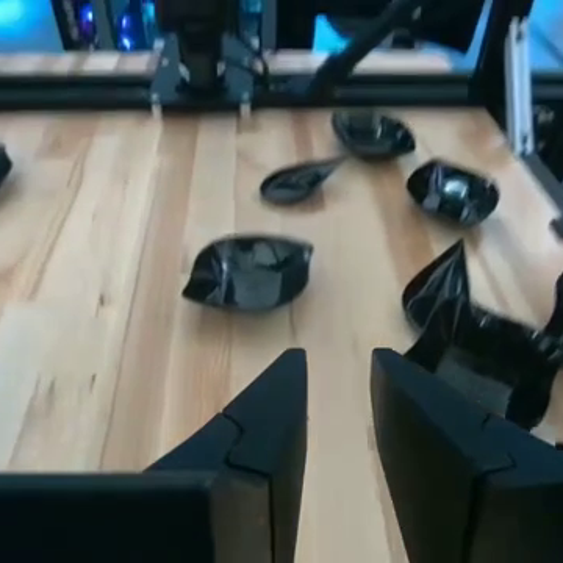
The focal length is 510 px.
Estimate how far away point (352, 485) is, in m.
0.296
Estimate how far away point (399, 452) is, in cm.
8.6
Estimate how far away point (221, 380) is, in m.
0.346
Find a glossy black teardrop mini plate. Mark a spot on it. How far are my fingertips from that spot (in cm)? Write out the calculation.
Where the fingertips would meet: pixel (342, 375), depth: about 11.0 cm
Glossy black teardrop mini plate: pixel (252, 266), depth: about 38.5 cm
Ahead = object depth - fingertip depth = 38.5 - 11.0 = 27.5 cm
Right of the fingertips: about -4.3 cm
Down from the fingertips: about -3.4 cm
Distance = sqrt(ahead^2 + right^2 + down^2) = sqrt(27.5^2 + (-4.3)^2 + (-3.4)^2) = 28.0 cm
